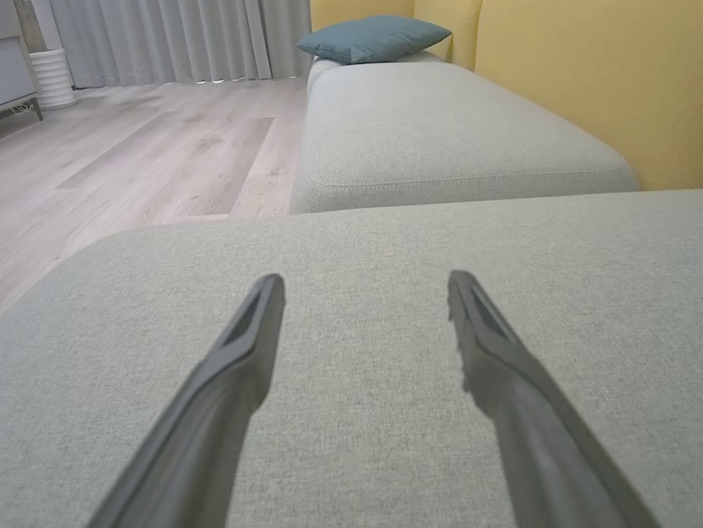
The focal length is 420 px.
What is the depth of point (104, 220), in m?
1.302
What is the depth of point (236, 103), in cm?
270.8
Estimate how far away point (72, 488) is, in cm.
20.2
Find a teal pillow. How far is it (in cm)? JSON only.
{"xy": [381, 37], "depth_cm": 159.4}
